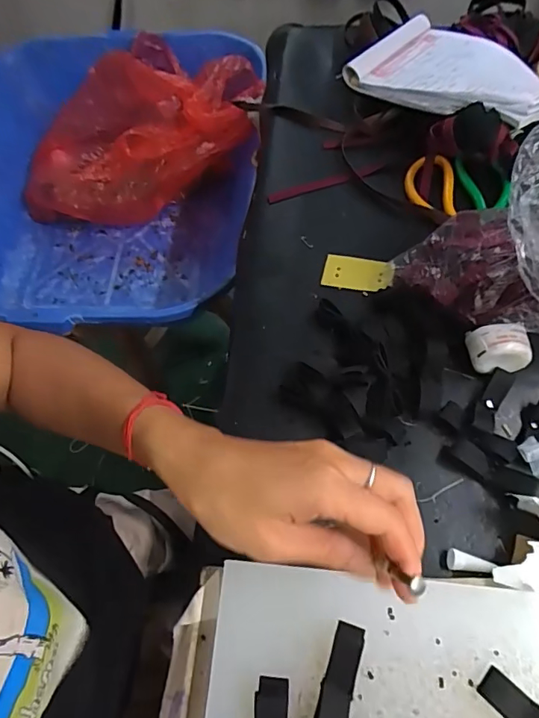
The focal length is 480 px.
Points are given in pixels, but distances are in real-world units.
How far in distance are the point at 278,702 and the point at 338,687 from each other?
0.117 ft

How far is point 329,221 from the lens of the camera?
50.7 cm

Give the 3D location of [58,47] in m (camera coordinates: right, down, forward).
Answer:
(-0.394, -0.583, 0.896)

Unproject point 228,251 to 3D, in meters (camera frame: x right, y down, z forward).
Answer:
(-0.066, -0.173, 0.776)

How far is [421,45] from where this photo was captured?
560 millimetres

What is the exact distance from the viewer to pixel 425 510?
36.9cm

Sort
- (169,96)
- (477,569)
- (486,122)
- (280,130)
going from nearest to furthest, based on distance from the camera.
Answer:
(477,569)
(486,122)
(280,130)
(169,96)

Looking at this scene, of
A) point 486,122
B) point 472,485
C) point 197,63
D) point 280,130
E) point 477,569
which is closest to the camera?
point 477,569

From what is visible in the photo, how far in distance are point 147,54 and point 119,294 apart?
1.493 feet

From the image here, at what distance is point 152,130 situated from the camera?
792 millimetres

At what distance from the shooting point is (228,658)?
0.979ft

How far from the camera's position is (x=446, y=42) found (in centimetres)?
54.4

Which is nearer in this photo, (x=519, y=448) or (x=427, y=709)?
(x=427, y=709)

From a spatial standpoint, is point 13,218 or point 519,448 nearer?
point 519,448

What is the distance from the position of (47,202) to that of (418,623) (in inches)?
33.15

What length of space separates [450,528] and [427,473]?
4.3cm

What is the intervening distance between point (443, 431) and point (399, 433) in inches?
1.51

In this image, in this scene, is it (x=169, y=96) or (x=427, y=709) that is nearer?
(x=427, y=709)

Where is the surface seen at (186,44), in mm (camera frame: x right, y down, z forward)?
(-159, -602, 917)

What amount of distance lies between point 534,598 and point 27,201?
952 mm

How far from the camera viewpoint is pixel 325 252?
1.605 feet

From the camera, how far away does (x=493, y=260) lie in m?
0.35

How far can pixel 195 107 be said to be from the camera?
72.7 cm
